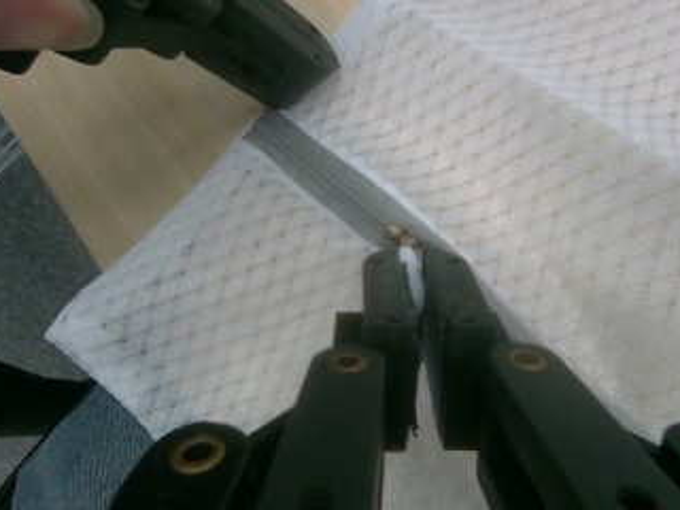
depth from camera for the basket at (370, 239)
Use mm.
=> Not in this picture
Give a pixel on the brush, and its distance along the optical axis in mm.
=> Not found
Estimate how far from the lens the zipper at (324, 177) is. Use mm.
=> About 145 mm
